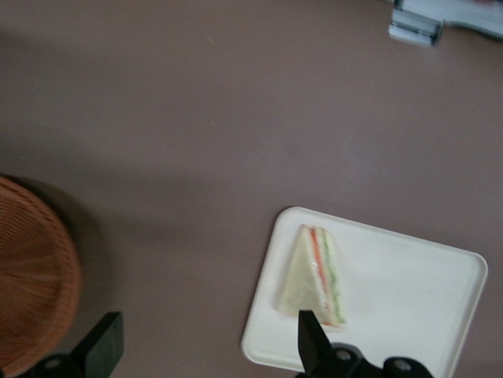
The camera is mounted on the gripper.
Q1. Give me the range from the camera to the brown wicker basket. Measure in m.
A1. I'd say 0.438 m.

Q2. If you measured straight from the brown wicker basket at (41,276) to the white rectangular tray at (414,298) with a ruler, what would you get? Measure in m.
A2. Close to 0.584 m.

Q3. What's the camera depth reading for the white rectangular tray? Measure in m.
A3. 0.508 m, roughly.

